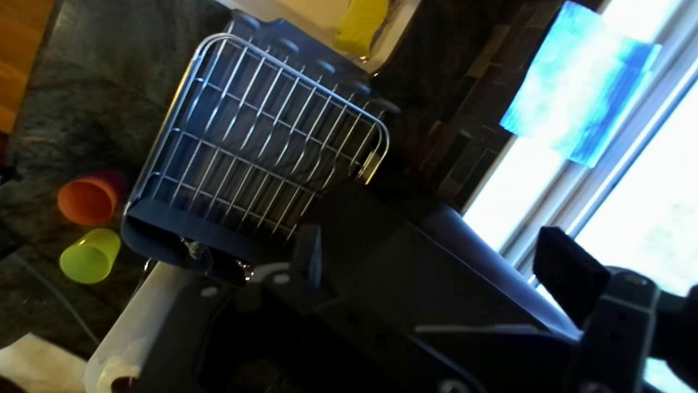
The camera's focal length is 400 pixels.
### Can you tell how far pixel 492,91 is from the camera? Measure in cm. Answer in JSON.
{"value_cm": 64.7}

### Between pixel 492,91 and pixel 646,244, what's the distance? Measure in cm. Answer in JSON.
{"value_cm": 30.7}

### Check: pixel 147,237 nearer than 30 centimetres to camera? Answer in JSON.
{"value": false}

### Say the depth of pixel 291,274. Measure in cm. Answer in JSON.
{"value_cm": 11.9}

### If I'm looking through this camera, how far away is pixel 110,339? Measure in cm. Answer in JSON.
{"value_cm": 55.9}

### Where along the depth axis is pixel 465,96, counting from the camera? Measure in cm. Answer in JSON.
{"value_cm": 73.7}

